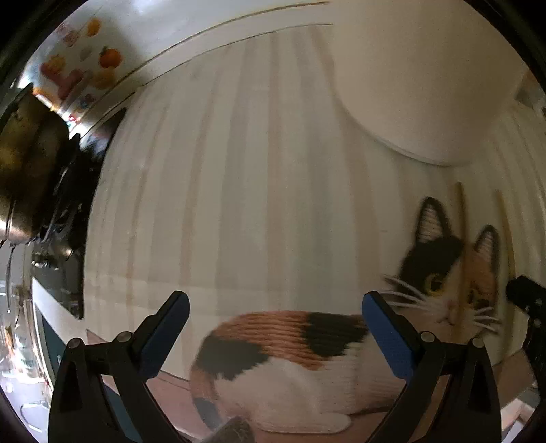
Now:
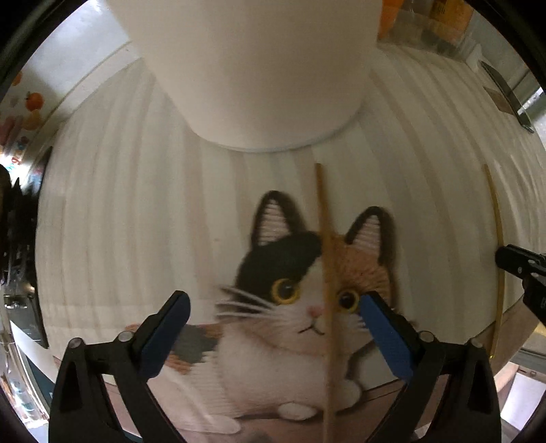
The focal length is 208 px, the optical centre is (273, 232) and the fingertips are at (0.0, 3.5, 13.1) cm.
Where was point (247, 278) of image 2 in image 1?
[408, 270]
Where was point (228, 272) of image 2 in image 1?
[392, 263]
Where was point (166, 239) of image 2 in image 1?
[325, 222]
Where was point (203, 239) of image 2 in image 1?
[372, 228]
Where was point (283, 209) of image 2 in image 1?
[438, 214]
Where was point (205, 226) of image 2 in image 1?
[374, 216]
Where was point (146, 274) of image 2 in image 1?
[292, 257]
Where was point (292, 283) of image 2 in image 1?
[441, 278]
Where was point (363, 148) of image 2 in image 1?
[482, 178]
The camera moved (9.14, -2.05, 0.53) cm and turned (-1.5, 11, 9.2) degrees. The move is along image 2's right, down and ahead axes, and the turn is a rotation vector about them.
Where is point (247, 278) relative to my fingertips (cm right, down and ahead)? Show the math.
In image 1: (408, 270)
Lens distortion: too large to triangulate
Depth ≈ 13.7 cm
Right of the camera = (x - centre x) * depth / focal length = (247 - 273) * 13.7 / 208 = -1.7 cm
Down from the camera = (y - centre y) * depth / focal length = (278 - 232) * 13.7 / 208 = 3.0 cm
From the fingertips = (right, down, depth) - fingertips = (-1.7, 3.0, 13.7) - (0.0, 3.5, 13.1) = (-1.7, -0.5, 0.6) cm
If I closed now, would that point be between the fingertips? maybe
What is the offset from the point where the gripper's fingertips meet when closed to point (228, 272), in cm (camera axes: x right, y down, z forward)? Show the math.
In image 1: (392, 263)
Lens distortion: too large to triangulate
Depth ≈ 13.9 cm
Right of the camera ≈ -3.1 cm
Down from the camera ≈ 2.8 cm
From the fingertips = (right, down, depth) - fingertips = (-3.1, 2.8, 13.9) - (0.0, 3.5, 13.1) = (-3.1, -0.7, 0.8) cm
If I closed now, would that point be between the fingertips? maybe
